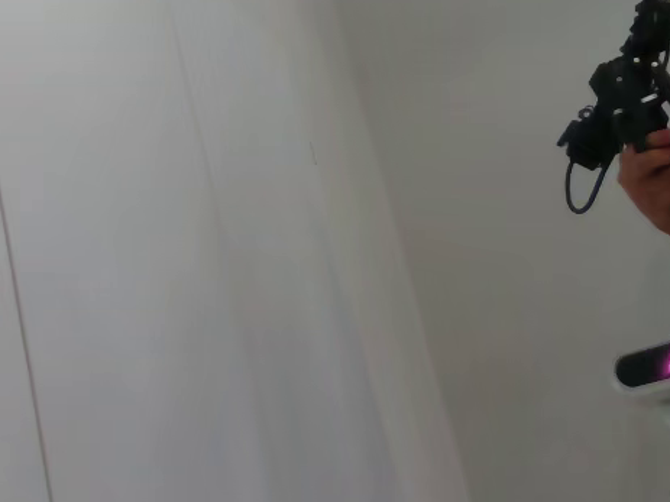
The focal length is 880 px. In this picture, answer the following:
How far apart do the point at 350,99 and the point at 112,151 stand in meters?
0.956

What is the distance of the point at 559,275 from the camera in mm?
1634

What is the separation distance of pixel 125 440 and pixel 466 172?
1.149 m

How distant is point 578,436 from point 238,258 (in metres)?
0.839

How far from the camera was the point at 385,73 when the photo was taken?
5.986 ft

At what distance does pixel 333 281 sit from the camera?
1288mm

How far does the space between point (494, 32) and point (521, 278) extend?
0.495 metres

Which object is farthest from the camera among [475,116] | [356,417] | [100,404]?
[475,116]

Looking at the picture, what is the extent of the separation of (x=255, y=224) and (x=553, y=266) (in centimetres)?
74.7

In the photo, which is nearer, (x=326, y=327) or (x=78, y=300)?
(x=78, y=300)

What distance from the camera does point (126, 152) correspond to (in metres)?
0.859

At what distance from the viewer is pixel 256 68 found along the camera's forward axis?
1.292m

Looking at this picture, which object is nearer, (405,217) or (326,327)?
(326,327)

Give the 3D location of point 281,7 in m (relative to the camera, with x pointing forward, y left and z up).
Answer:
(1.513, 0.092, 0.416)

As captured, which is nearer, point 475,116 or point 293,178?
point 293,178

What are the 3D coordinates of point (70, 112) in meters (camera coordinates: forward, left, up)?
(0.793, 0.238, 0.125)

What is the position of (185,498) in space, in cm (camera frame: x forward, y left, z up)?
(75.5, 12.8, -21.3)

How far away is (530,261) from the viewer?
5.431ft

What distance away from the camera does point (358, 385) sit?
123.8 centimetres

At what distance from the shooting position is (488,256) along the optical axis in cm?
168.3

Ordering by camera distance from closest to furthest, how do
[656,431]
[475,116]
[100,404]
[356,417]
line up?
[100,404] < [356,417] < [656,431] < [475,116]

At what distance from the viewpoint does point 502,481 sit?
1.598m

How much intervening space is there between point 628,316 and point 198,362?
3.215 ft
